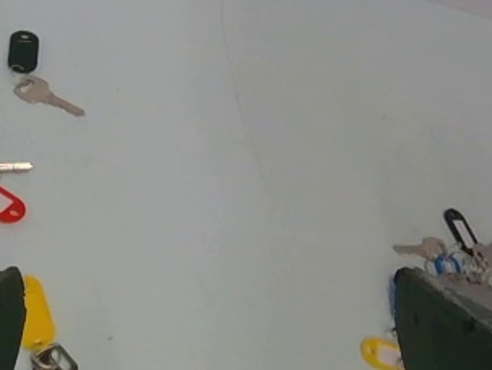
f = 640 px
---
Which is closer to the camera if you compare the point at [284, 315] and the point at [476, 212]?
The point at [284, 315].
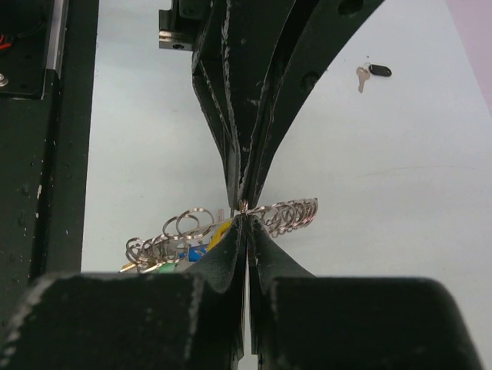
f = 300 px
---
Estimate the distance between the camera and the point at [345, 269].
38.5cm.
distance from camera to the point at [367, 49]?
53.7cm.
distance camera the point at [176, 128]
37.7cm.
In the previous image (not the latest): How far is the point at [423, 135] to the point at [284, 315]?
28.1cm.
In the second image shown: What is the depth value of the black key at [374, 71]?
51.9cm.
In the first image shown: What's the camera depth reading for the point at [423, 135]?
63.7cm.
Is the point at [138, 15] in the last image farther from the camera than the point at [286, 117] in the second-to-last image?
No.
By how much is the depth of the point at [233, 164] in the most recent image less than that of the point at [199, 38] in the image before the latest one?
44.0cm.
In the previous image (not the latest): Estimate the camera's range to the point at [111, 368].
37.1cm.
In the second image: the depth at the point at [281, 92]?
12.2cm.
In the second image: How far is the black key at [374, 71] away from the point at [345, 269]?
34.7cm.
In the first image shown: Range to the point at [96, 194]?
44.5cm.
